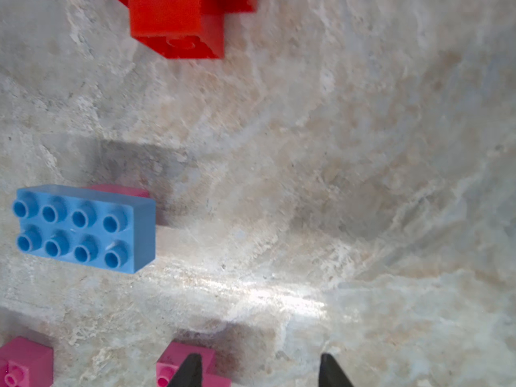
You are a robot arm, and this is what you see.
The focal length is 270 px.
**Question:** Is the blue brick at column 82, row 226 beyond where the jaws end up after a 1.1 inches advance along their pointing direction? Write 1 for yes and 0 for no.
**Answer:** 1

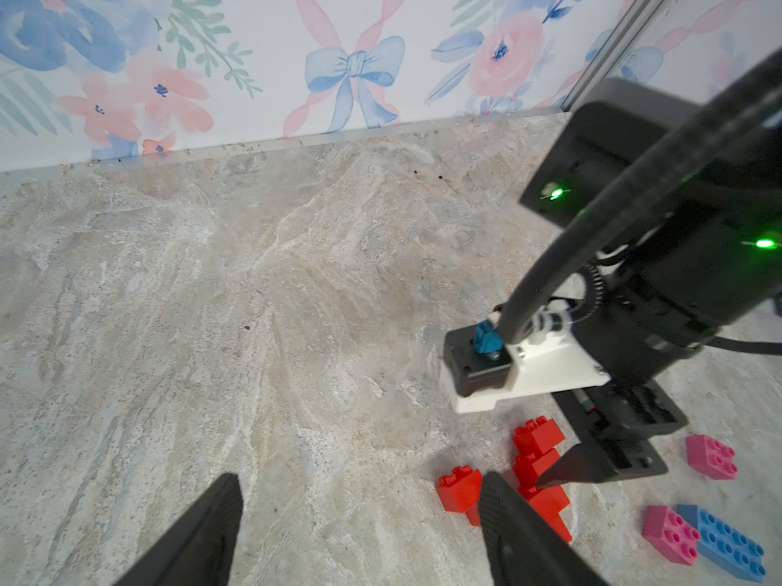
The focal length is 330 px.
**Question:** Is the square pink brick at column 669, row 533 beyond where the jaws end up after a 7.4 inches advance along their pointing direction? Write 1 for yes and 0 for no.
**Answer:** 0

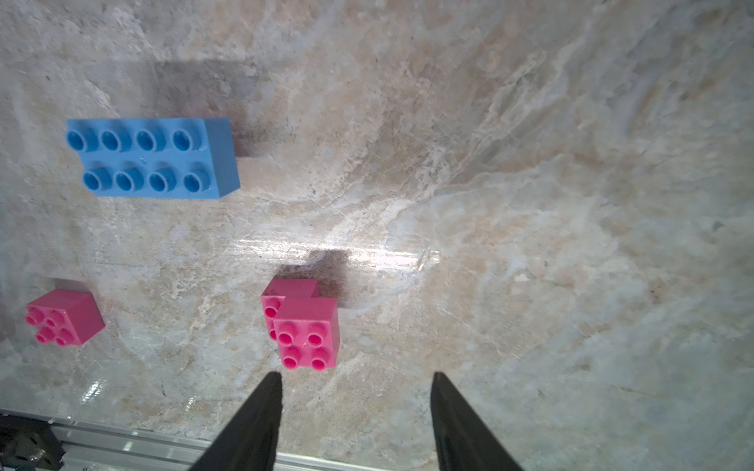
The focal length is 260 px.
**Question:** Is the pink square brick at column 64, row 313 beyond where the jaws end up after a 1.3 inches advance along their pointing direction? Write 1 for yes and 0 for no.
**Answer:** 1

